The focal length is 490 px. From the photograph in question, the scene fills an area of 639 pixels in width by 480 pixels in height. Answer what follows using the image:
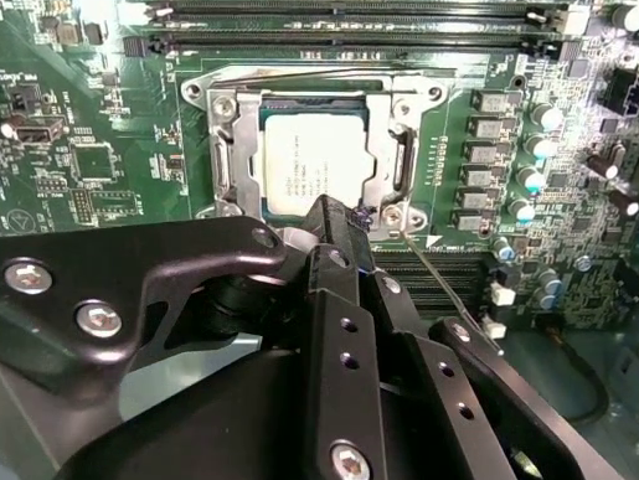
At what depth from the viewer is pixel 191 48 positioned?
0.596 feet

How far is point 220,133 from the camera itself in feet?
0.641

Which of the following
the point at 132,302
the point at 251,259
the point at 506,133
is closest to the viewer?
the point at 132,302

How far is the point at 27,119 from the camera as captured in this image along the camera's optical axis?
0.188m

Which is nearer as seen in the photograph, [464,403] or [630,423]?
[464,403]

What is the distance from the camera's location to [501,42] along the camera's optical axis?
18.4 centimetres

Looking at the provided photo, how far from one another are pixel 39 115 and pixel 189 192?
0.066 metres

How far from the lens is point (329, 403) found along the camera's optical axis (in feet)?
0.231

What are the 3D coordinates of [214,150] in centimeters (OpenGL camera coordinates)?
(-4.3, 3.6, -19.8)

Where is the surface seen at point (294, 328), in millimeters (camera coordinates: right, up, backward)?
(-5, -18, -99)

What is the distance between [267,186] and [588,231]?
147 mm

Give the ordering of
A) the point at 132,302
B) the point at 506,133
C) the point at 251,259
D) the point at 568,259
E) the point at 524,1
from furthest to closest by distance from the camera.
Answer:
the point at 568,259 → the point at 506,133 → the point at 524,1 → the point at 251,259 → the point at 132,302

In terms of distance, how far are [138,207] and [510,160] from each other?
6.36 inches

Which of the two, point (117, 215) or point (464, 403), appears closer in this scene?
point (464, 403)

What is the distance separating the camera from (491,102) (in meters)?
0.190

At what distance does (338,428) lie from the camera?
6.7 cm

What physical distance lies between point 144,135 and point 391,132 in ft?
0.329

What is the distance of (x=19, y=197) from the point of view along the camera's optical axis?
0.690ft

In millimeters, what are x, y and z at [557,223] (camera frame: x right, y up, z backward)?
(107, 7, -225)

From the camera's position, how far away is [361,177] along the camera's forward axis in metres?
0.203

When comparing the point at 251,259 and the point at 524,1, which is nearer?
the point at 251,259

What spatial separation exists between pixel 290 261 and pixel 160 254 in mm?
39

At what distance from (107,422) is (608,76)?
8.27 inches
